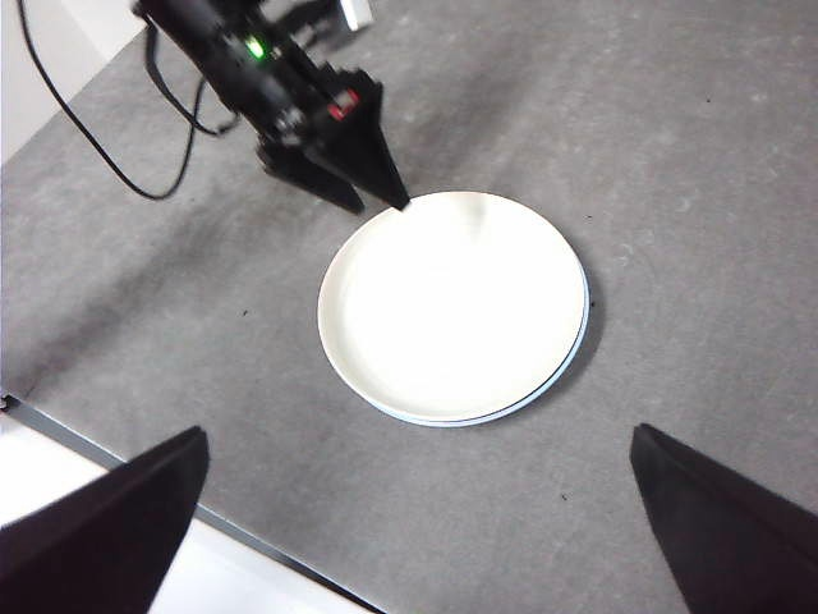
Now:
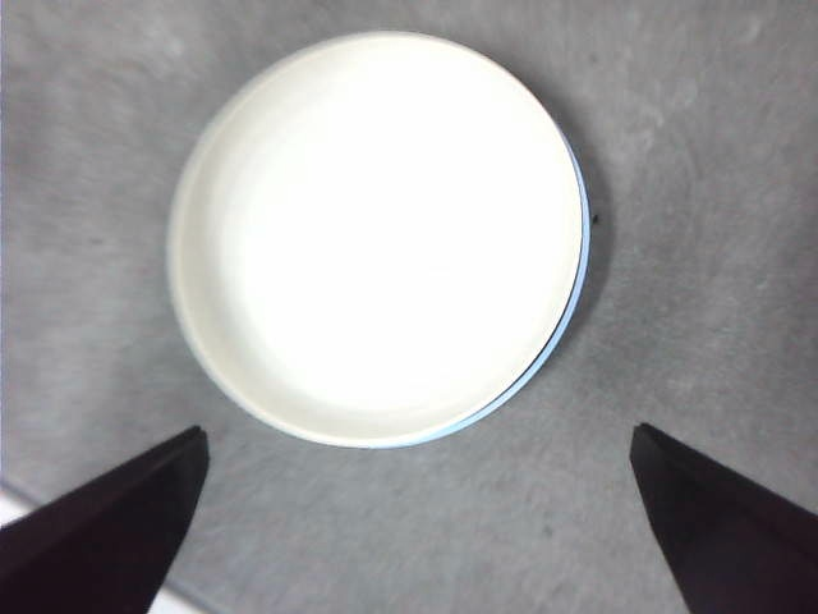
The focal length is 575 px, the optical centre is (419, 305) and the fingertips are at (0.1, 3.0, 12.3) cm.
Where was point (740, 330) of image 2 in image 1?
[689, 369]
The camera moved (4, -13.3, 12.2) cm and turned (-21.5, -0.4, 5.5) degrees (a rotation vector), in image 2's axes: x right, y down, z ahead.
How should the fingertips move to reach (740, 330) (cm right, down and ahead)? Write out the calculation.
Same point in image 1: (689, 369)
Lens distortion: small
With the camera's turn undone = (689, 369) rotated by (21.5, 0.4, -5.5) degrees = (699, 121)
Parallax in y = 121 - 330 = -209 px
Pixels from centre = 121 - 305 = -184 px
Depth = (focal length * move down - pixels from centre * move ahead) / parallax = (575 * (-13.3) - (-184) * 12.2) / (-209) = (-7647.5 - (-2244.8)) / (-209) = -5402.7 / (-209) = 25.9 cm
Right of the camera = (x - centre x) * depth / focal length = (740 - 419) * 25.9 / 575 = 14.5 cm
Down from the camera = (y - centre y) * depth / focal length = (330 - 305) * 25.9 / 575 = 1.1 cm
From the fingertips = (right, down, depth) - fingertips = (14.5, 1.1, 25.9) - (0.1, 3.0, 12.3) = (14.4, -1.9, 13.6) cm
Between the fingers? no
